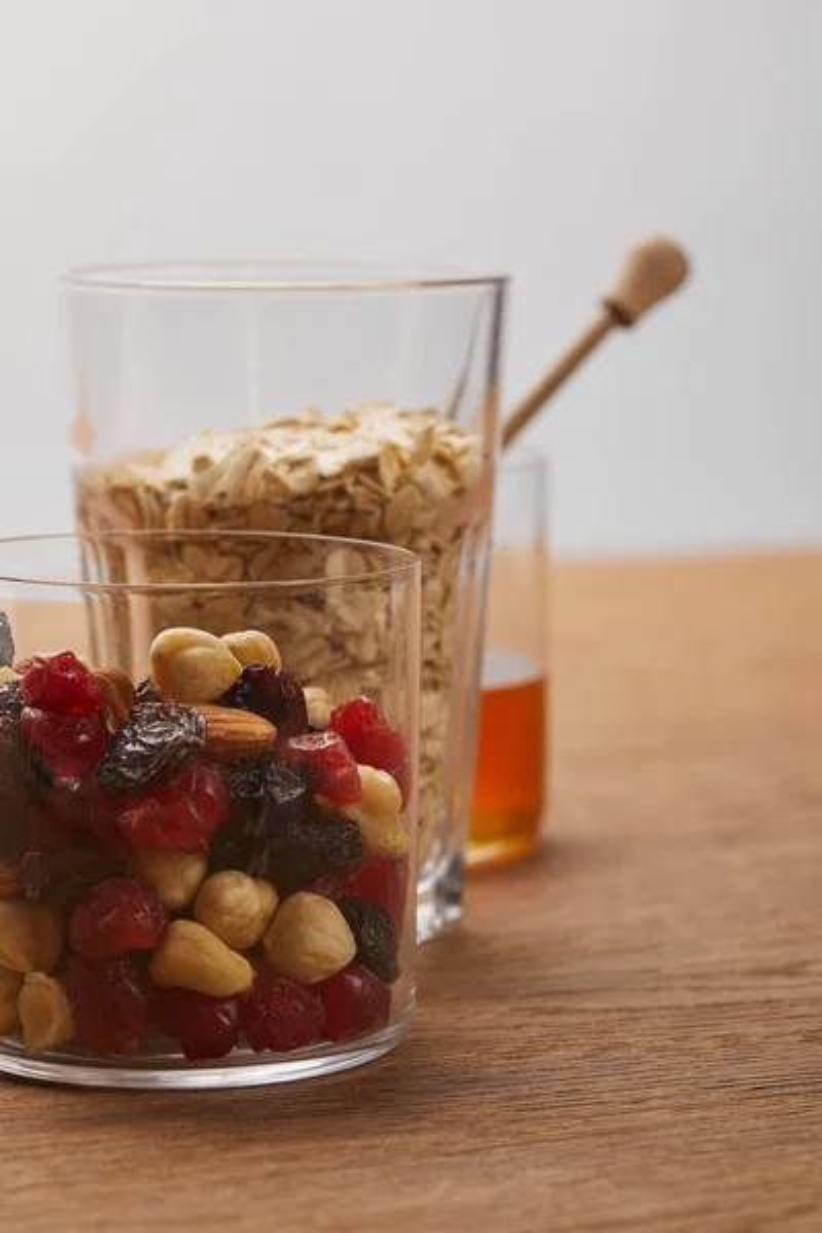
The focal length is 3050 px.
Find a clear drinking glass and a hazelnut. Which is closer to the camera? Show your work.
Clear drinking glass: pixel (311, 453), depth ≈ 60.7 cm
Hazelnut: pixel (198, 962), depth ≈ 52.3 cm
Compare the depths: 52.3 < 60.7
Closer: hazelnut
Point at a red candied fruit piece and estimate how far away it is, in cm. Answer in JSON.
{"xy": [173, 812], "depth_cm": 51.9}
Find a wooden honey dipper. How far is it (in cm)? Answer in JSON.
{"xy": [615, 309], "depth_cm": 70.8}
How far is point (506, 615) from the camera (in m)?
0.72
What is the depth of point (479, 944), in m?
0.63
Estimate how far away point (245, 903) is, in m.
0.53
